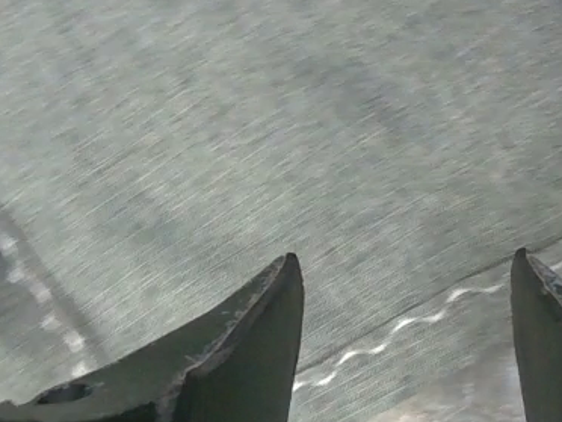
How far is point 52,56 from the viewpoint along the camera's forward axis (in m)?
0.253

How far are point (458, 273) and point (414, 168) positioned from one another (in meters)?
0.039

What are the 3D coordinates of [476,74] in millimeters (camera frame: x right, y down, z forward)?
(66, -46, 212)

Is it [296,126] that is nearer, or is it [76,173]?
[296,126]

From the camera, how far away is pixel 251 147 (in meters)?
0.236

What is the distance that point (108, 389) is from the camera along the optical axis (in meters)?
0.081

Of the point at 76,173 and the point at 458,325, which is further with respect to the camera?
the point at 76,173

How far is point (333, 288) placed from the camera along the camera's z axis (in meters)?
0.234

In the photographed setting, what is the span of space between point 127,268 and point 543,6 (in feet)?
0.570

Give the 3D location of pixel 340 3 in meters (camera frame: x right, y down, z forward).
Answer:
(0.021, -0.071, 0.222)

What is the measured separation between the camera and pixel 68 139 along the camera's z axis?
0.834ft

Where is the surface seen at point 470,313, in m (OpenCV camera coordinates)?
(0.066, 0.036, 0.222)

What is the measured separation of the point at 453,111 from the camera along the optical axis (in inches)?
8.50

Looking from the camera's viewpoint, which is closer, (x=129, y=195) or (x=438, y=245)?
(x=438, y=245)

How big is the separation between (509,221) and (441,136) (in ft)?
0.123

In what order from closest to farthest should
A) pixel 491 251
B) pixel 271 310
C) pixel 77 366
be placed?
pixel 271 310 → pixel 491 251 → pixel 77 366

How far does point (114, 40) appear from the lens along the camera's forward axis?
0.246 meters

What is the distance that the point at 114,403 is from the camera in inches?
2.93

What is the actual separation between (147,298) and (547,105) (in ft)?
0.521

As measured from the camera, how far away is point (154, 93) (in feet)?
0.799

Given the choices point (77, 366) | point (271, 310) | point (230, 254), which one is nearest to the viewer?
point (271, 310)

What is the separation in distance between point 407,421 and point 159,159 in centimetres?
12.9

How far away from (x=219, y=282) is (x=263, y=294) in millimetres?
129
